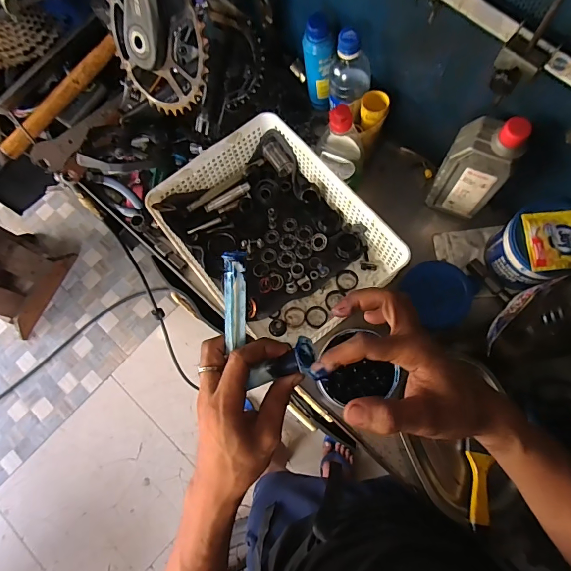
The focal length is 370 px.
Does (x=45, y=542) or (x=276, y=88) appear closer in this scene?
(x=276, y=88)

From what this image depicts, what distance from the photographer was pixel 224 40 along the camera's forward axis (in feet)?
1.39

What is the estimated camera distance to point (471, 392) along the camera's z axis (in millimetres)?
275

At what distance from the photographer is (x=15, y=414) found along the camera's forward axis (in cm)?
141.4

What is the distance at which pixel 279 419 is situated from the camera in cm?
31.8

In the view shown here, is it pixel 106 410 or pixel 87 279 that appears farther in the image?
pixel 87 279

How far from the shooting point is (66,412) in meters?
1.41

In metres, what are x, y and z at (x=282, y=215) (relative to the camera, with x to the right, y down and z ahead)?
(-0.005, -0.117, 0.640)

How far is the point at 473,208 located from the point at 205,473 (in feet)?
1.68

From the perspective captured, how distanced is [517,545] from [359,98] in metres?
0.66

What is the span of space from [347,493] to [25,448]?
1386mm

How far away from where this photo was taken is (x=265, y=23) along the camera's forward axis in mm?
662

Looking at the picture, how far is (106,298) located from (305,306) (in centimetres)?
122.0

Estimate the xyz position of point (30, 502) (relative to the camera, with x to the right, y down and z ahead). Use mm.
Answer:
(-921, 786, 1325)

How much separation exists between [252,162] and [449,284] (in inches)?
14.88

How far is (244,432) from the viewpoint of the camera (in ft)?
0.98

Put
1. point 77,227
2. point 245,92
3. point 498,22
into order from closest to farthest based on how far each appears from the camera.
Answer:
point 498,22 < point 245,92 < point 77,227

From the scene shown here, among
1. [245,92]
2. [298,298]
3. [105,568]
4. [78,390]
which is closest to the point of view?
[298,298]

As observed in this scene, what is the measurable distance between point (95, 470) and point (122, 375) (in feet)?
1.14

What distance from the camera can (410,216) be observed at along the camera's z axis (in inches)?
24.32

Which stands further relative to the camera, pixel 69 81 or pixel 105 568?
pixel 105 568

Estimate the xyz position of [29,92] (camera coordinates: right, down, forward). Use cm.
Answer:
(-43.1, -32.4, 66.5)

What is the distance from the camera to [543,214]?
0.49 m
